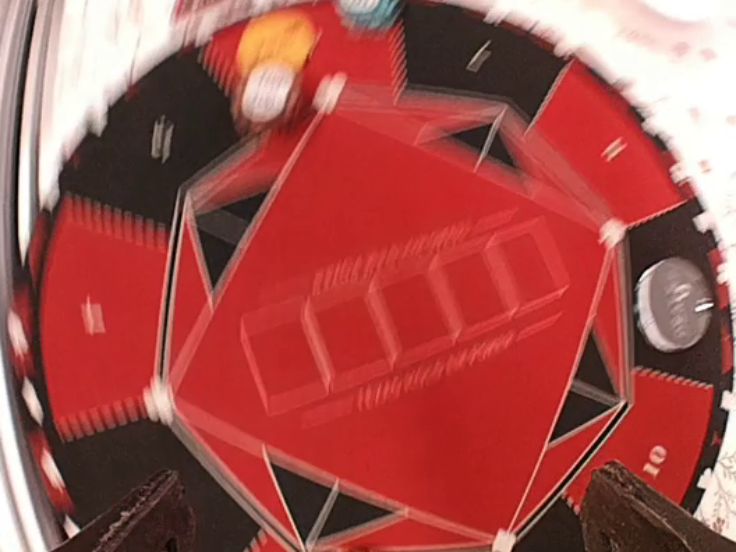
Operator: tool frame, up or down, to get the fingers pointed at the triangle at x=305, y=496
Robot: Down.
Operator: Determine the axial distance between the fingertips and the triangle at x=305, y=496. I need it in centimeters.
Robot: 8.8 centimeters.
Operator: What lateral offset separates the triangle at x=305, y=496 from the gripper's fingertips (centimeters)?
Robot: Left by 4.0 centimeters.
